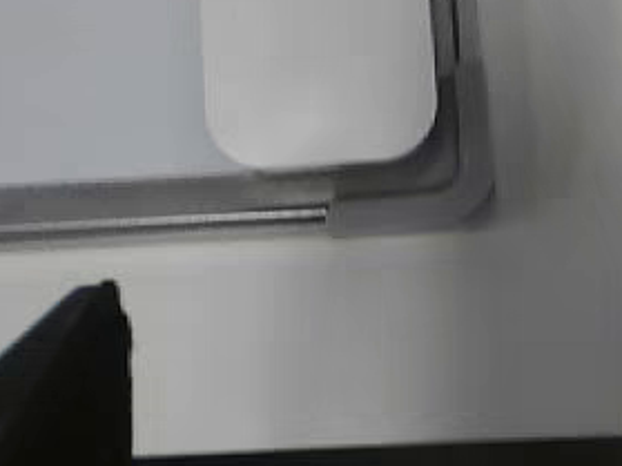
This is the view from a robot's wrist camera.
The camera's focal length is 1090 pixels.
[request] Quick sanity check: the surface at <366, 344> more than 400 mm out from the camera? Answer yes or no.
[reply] no
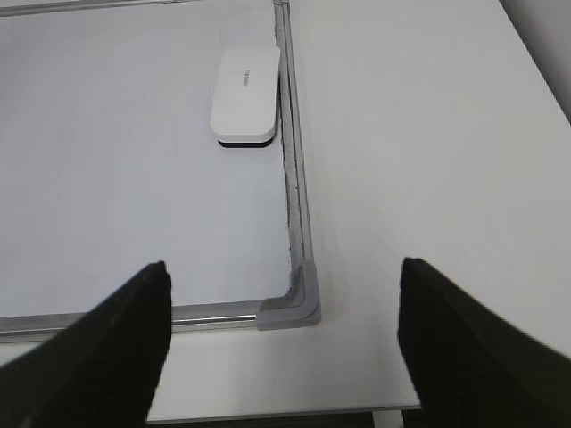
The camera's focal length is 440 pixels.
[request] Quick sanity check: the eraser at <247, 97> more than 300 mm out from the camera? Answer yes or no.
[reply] yes
